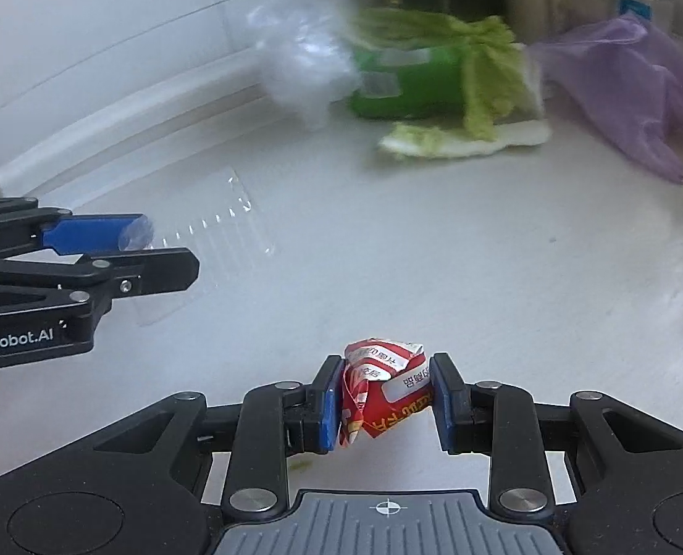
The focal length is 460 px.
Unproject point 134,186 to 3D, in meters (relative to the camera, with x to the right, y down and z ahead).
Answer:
(-0.167, -0.070, 0.336)

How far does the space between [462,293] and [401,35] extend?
0.20 metres

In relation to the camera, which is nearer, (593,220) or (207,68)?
(593,220)

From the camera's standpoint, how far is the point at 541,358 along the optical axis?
0.570 ft

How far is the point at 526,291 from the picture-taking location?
0.652 ft

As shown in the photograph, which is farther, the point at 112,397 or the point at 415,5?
the point at 415,5

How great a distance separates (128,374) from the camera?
0.21 meters

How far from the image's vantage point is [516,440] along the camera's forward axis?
2.74 inches

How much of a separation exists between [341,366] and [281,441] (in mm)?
47

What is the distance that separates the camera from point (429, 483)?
0.486 feet

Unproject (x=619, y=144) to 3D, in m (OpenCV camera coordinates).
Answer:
(0.182, -0.088, 0.255)

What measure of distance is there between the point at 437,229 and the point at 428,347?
0.07 metres

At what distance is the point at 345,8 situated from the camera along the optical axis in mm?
300

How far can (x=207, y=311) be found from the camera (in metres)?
0.23

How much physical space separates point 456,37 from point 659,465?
0.991 feet

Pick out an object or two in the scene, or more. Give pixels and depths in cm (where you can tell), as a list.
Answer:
- crumpled red wrapper (383,383): 11.1 cm
- clear tray (215,229)

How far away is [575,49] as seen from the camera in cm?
26.4
